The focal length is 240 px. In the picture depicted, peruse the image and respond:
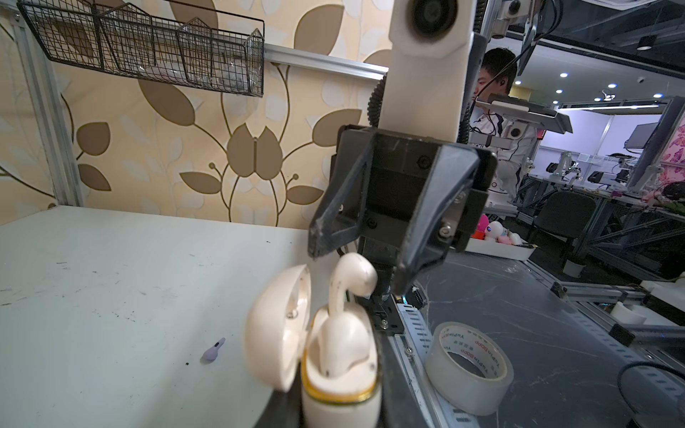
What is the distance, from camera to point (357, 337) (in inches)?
2.56

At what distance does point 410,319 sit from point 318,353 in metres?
0.397

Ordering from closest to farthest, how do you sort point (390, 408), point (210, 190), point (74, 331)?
point (390, 408) → point (74, 331) → point (210, 190)

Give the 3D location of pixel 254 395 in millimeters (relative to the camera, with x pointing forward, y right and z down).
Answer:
(273, -100, 195)

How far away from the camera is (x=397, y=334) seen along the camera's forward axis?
0.381 meters

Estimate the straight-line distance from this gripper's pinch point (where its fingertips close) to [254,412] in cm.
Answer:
24.2

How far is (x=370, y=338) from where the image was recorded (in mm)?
69

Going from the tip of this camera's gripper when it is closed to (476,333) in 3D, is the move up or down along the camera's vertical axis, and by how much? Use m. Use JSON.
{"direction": "down", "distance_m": 0.112}

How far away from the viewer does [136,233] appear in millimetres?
535

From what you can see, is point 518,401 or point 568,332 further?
point 568,332

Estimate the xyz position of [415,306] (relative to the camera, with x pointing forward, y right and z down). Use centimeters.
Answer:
(45.6, 14.0, 16.7)

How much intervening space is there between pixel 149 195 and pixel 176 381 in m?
0.586

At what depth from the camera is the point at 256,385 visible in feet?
0.928

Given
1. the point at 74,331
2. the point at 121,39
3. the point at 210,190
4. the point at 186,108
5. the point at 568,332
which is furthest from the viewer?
the point at 210,190

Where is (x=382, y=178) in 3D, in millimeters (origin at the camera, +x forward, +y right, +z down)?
(161, 27, -22)

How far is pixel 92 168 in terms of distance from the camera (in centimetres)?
64.1

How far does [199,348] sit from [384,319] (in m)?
0.270

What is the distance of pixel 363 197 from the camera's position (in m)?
0.152

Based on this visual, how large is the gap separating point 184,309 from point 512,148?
3.022ft

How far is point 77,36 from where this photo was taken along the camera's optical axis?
516mm

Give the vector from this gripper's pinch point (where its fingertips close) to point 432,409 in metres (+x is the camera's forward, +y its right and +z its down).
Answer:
(0.191, 0.109, 0.168)

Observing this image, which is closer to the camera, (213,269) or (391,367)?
(391,367)

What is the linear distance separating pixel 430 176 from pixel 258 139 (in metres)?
0.636

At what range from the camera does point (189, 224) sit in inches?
23.87

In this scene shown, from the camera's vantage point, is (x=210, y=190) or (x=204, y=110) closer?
(x=204, y=110)

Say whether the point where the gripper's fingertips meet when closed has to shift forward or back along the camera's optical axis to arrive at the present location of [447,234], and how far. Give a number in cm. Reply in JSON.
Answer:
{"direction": "forward", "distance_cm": 4.2}

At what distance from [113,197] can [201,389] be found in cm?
66.7
